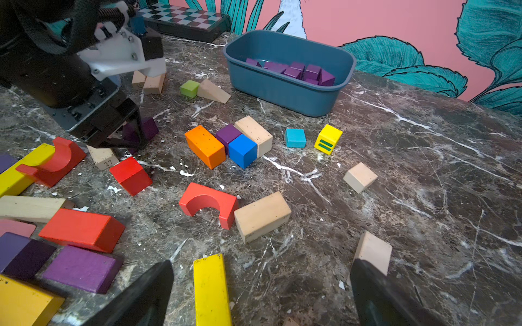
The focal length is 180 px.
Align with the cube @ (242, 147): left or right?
left
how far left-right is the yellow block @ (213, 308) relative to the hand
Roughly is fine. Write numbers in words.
left by four centimetres
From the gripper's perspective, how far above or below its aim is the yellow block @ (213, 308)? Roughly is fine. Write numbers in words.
down by nine centimetres
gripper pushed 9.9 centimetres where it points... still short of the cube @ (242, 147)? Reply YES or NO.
YES
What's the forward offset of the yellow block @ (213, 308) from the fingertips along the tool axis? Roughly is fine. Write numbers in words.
three centimetres
